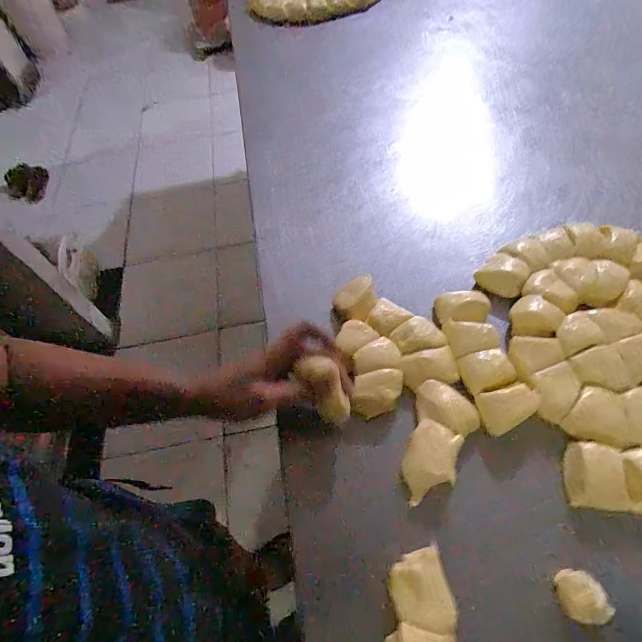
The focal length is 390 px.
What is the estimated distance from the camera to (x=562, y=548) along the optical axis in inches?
12.72

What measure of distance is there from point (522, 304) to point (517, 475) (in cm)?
17.4

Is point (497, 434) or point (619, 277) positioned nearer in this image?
point (497, 434)

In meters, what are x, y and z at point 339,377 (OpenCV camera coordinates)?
(0.017, 0.051, 0.351)

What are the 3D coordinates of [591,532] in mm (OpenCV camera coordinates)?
(224, 175, 324)

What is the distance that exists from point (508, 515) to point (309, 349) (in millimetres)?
227

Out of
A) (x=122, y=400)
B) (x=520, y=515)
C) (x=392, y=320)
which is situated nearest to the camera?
(x=122, y=400)

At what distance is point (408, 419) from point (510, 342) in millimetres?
134

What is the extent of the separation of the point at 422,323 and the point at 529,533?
207 millimetres

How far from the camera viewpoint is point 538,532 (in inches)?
13.07

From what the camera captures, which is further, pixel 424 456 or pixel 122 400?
pixel 424 456

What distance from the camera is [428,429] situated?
0.361 m

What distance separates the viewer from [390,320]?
415 mm

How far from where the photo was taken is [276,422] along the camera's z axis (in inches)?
13.42

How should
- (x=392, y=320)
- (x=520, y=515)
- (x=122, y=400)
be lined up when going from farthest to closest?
(x=392, y=320) > (x=520, y=515) > (x=122, y=400)

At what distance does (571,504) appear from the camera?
0.333 m

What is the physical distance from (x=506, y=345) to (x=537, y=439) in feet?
0.305

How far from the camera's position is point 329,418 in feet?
1.143

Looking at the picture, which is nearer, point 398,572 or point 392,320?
point 398,572

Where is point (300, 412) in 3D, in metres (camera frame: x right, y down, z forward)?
(-0.018, 0.080, 0.344)

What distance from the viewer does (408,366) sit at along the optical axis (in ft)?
1.279

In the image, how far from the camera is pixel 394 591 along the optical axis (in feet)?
0.983

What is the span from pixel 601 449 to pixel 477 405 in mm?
107
